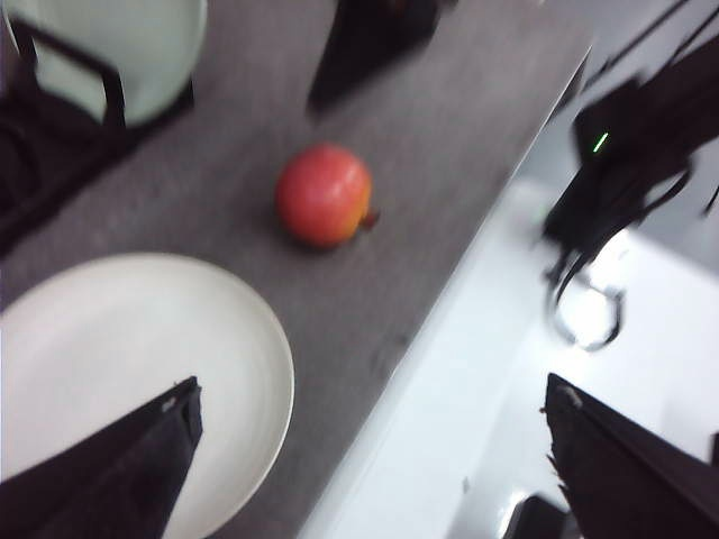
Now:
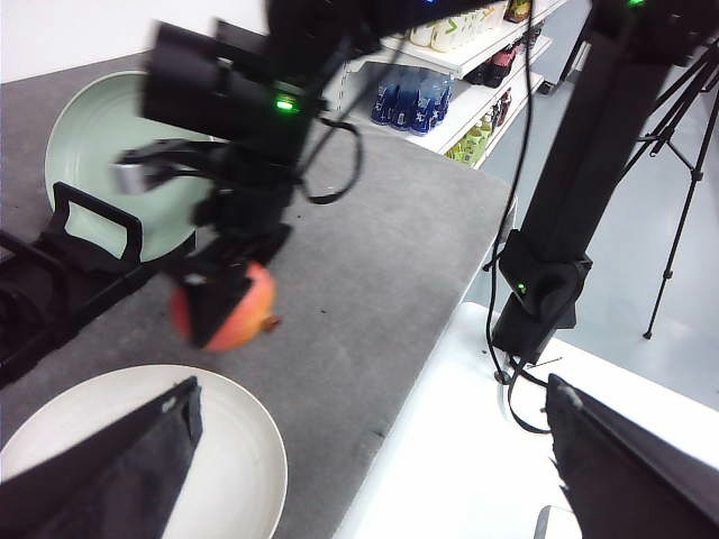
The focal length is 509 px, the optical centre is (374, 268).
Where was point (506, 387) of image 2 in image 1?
[554, 291]
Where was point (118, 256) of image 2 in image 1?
[99, 119]
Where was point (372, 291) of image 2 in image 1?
[405, 166]
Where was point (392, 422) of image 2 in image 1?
[418, 329]
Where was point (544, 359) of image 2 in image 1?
[605, 255]
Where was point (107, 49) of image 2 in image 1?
out of view
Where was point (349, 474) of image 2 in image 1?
[366, 386]
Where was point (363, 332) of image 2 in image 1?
[391, 218]
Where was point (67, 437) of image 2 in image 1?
[47, 338]
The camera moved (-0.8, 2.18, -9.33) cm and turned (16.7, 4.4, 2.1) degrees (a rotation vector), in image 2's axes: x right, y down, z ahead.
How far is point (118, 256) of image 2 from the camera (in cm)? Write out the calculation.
Match in image 1: (99, 119)
Lens distortion: small
Corrected for the turn = (99, 119) rotated by (-16.7, -4.4, -2.1) degrees = (56, 279)
Parallax in x = 56 - 118 = -62 px
Pixels from centre = 56 - 374 = -318 px
Depth = (focal length * move right - pixels from centre * move ahead) / parallax = (509 * (-0.8) - (-318) * (-9.33)) / (-62) = (-407.2 - 2966.94) / (-62) = -3374.14 / (-62) = 54.4 cm
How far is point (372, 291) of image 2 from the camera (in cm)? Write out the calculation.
Match in image 1: (405, 166)
Lens distortion: small
Corrected for the turn = (405, 166) rotated by (-16.7, -4.4, -2.1) degrees = (364, 316)
Parallax in y = 316 - 291 = 25 px
Pixels from centre = 316 - 268 = 48 px
Depth = (focal length * move down - pixels from centre * move ahead) / parallax = (509 * 2.18 - 48 * (-9.33)) / 25 = (1109.62 - (-447.84)) / 25 = 1557.46 / 25 = 62.3 cm
